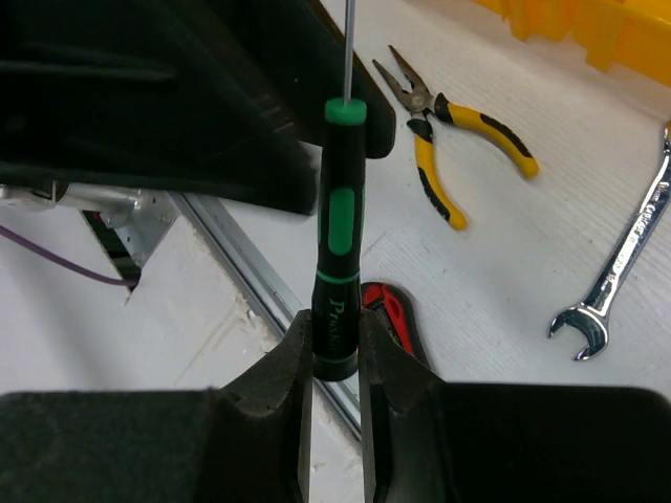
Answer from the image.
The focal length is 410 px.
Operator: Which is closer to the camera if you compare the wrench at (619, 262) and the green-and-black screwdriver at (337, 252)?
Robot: Looks like the green-and-black screwdriver.
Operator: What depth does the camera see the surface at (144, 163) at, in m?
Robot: I'd say 0.086 meters.
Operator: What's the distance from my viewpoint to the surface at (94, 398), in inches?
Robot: Depth: 1.3 inches.
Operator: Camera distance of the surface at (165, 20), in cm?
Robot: Maybe 6.8 centimeters.
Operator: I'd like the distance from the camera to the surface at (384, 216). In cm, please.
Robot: Estimated at 34.1 centimeters.
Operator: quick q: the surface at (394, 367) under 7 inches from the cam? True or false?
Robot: True
